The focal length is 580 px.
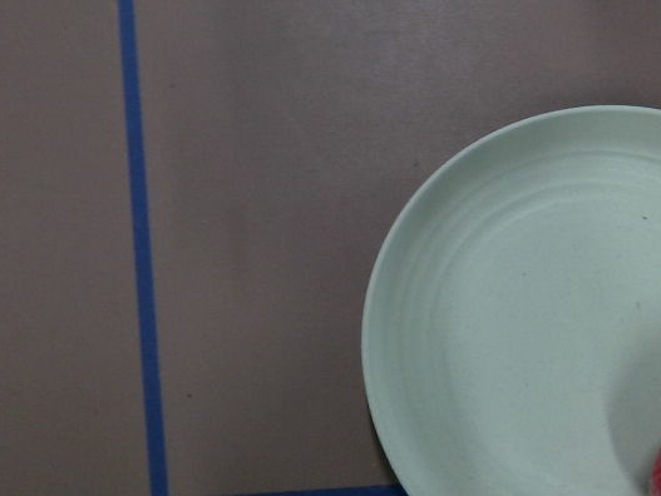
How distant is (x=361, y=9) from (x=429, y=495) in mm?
249

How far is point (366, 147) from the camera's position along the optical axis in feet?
0.998

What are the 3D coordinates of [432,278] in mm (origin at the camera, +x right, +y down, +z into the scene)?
(50, 15, 284)

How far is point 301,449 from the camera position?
29.4 cm

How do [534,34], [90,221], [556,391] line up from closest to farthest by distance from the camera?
[556,391] → [534,34] → [90,221]

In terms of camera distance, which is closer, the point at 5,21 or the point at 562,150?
the point at 562,150

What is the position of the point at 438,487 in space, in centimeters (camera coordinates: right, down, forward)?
(4.9, 11.0, 26.9)

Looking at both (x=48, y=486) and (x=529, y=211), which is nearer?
(x=529, y=211)

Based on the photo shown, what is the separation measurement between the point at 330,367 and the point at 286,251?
0.210 feet

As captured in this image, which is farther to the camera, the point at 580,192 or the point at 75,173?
the point at 75,173

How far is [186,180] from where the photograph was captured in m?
0.316

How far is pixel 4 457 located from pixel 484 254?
27.6 centimetres

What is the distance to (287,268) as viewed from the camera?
30.3cm

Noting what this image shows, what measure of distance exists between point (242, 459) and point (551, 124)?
0.224 metres

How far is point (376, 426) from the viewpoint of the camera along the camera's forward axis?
0.268m

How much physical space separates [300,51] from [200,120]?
6.7 cm

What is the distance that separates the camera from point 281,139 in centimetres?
31.1

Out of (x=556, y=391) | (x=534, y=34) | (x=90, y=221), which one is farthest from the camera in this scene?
(x=90, y=221)

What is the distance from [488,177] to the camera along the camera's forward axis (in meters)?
0.282

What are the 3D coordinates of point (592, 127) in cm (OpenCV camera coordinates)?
(12.3, -5.7, 27.0)

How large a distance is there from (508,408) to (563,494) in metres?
0.045

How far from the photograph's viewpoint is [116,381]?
0.310 m

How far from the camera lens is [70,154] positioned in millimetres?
326
